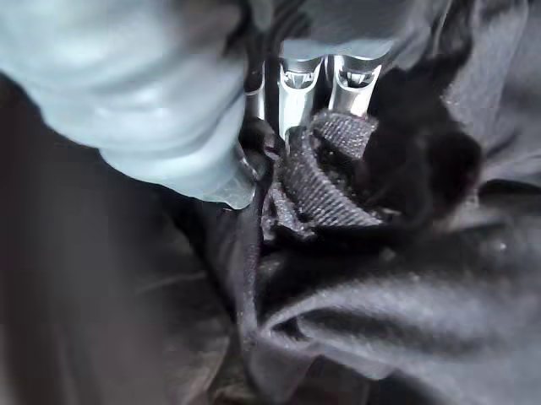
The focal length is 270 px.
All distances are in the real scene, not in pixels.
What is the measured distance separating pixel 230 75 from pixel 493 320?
96mm

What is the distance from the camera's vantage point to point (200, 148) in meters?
0.069

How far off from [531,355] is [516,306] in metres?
0.016

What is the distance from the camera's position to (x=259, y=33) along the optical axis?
0.209 ft

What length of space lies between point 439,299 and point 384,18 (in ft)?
0.251

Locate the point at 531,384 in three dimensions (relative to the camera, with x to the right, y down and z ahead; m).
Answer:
(0.081, 0.050, 0.077)

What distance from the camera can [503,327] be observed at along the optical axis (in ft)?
0.246

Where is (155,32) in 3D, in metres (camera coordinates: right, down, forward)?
(-0.016, -0.029, 0.042)

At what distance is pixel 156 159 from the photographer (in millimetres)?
69

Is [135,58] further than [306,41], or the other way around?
[306,41]

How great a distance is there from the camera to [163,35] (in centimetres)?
4.3

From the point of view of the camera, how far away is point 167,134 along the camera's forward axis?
60mm

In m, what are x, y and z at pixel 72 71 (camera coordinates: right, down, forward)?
(-0.030, -0.024, 0.043)

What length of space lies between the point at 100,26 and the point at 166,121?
0.066 ft

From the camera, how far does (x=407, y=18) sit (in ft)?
0.225

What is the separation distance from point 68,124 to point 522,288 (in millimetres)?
126

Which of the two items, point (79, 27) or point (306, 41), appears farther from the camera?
point (306, 41)

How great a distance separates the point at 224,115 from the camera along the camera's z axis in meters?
0.068

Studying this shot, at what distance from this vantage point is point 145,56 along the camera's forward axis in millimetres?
44

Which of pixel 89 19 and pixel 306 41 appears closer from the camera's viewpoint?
pixel 89 19
